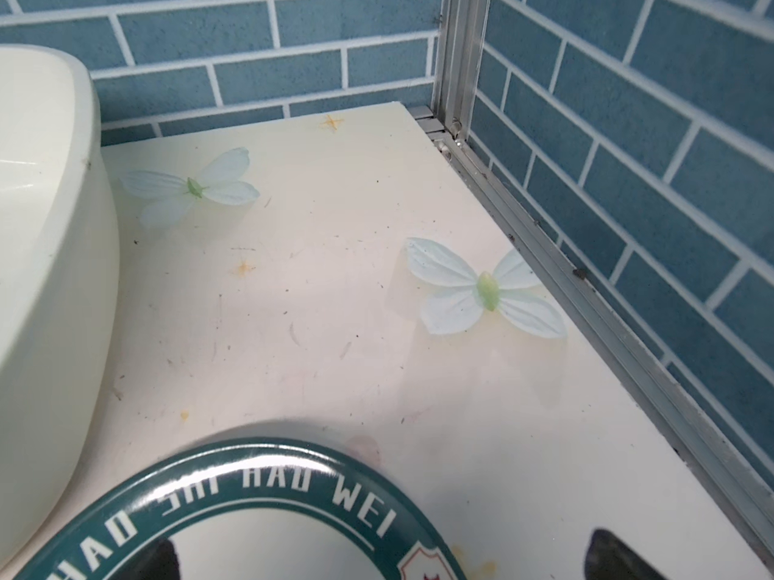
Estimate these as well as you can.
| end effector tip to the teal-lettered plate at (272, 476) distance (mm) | 97 |
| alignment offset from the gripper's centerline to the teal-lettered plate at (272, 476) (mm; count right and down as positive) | [-43, 53] |
